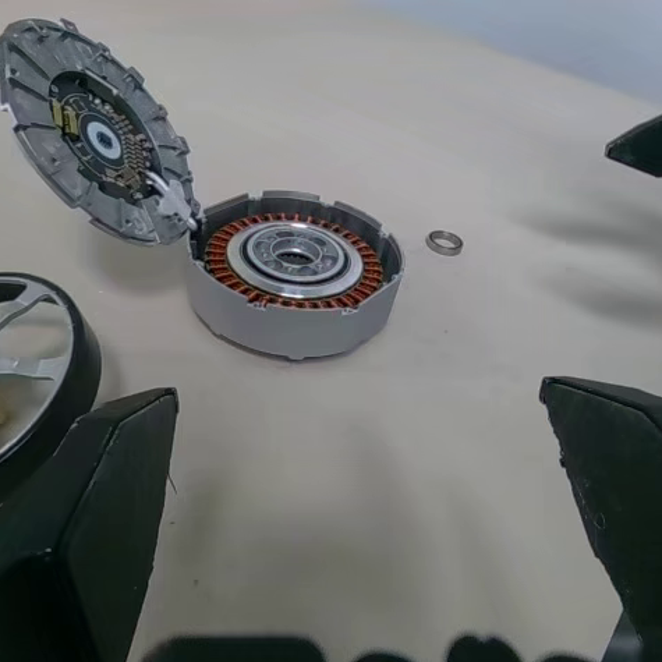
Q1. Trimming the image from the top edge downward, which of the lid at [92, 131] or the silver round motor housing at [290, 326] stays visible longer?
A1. The silver round motor housing.

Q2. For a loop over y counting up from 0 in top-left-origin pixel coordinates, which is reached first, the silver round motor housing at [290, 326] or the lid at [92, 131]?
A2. The lid.

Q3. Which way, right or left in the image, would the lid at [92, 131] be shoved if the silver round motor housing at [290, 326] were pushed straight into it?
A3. Left.

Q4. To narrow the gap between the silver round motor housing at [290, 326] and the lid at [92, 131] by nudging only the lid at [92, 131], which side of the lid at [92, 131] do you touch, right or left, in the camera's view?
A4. Left.

